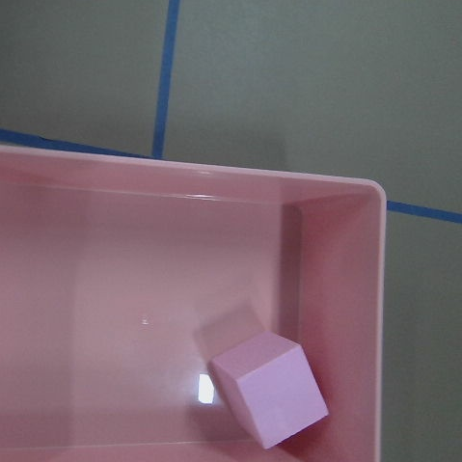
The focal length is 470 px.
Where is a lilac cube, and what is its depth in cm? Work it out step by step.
Pixel: (265, 380)
Opposite edges: (246, 341), (294, 432)
Size in the image = sqrt((294 - 246)**2 + (432 - 341)**2) = 103 px
Physical size ~ 8.1 cm
Distance = focal length * physical size / size in the image = 470 * 8.1 / 103 = 37.0 cm
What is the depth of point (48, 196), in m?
0.39
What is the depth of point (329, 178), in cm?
33.3
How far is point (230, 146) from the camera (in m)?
0.45
